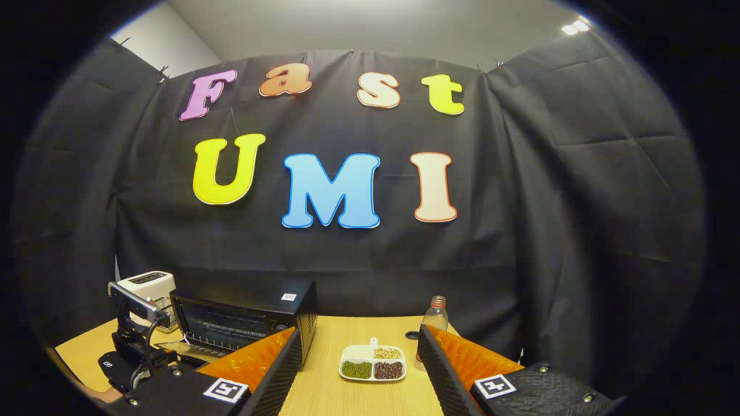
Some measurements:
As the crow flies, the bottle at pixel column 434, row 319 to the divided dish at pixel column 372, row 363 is 7.2 inches.
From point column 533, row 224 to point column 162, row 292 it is 51.0 inches.
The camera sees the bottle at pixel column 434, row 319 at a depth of 16.1 inches.
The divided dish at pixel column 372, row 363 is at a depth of 16.1 inches.
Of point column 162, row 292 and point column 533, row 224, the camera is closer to point column 162, row 292.
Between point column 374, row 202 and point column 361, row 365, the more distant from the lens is point column 374, row 202.
